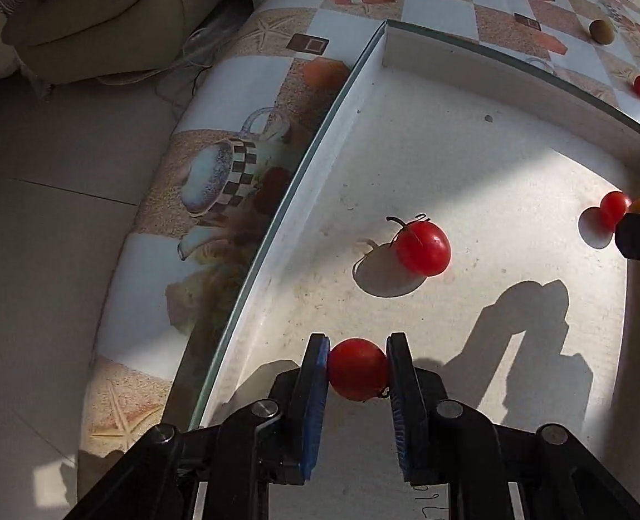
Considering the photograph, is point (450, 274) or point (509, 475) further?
point (450, 274)

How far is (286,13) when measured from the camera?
215 millimetres

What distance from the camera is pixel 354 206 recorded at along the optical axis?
16.3 cm

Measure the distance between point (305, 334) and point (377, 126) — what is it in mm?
117

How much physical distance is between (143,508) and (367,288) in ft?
0.397

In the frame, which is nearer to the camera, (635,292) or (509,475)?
(509,475)

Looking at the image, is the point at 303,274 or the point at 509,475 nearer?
the point at 509,475

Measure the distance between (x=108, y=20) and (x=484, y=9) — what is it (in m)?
0.994

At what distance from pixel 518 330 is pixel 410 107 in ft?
0.445

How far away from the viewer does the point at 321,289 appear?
0.151 m

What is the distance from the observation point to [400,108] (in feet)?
0.594

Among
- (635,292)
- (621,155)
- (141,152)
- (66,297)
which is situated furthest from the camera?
(141,152)

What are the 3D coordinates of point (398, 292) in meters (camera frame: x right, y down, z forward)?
(0.034, 0.014, 0.147)

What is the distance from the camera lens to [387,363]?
10.9 cm

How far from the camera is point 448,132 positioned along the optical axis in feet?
0.567

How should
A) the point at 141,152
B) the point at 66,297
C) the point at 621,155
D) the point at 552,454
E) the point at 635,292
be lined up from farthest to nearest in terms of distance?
the point at 141,152, the point at 66,297, the point at 621,155, the point at 635,292, the point at 552,454

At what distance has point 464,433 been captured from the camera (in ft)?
0.218

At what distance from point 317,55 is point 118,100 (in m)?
1.191

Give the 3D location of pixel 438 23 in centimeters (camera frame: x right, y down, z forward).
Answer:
(8.7, -18.7, 21.2)

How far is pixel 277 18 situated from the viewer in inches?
8.42

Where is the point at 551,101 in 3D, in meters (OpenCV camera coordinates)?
(0.139, -0.098, 0.158)

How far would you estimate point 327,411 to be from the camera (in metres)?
0.134

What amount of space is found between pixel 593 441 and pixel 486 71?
8.51 inches
